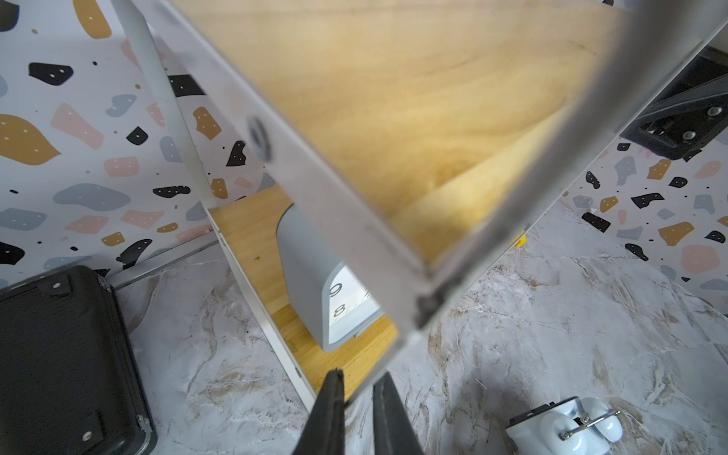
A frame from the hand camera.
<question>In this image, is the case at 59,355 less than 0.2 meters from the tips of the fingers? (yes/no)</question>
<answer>no</answer>
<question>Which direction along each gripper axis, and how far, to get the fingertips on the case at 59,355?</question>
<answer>left 0.281 meters, down 0.111 meters, forward 0.103 meters</answer>
